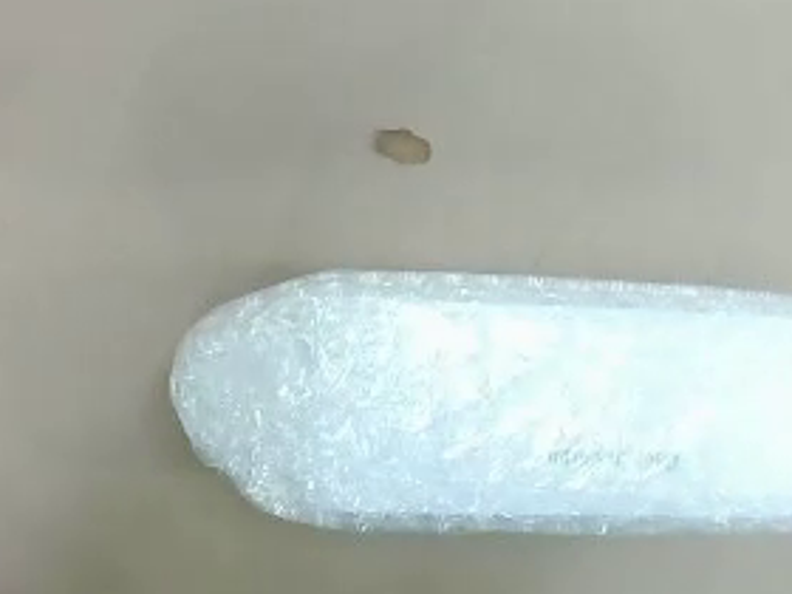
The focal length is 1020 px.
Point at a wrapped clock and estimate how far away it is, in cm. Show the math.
Pixel: (547, 405)
Endpoints: (543, 533), (547, 278)
Size in pixels = √((547 − 543)² + (533 − 278)²) = 255 px
Actual size ≈ 5.6 cm
Depth = focal length × actual size / size in pixels = 1020 × 5.6 / 255 = 22.4 cm
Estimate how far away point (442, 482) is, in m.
0.21
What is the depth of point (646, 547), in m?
0.30
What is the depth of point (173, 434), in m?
0.29
